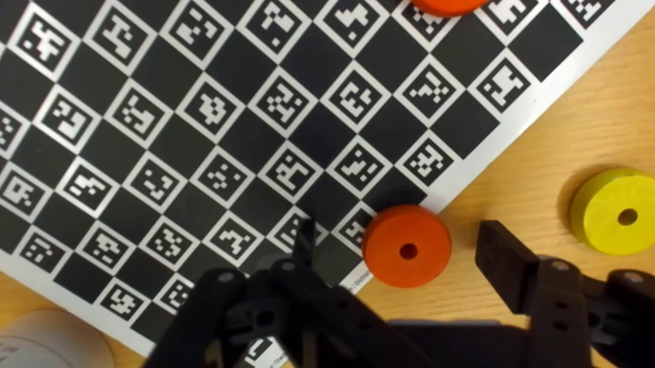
Q1. Suppose the yellow block near [616, 217] and a cup placed at the exact middle of the image trade positions. Which way does the yellow block near [616, 217] travel, right or left? Format: JSON
A1. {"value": "left"}

Q2. Numbering them 1 and 2 from the right in this photo, which gets number 1, the yellow block near [616, 217] or the orange block near [389, 263]? Format: JSON
A2. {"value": "the yellow block"}

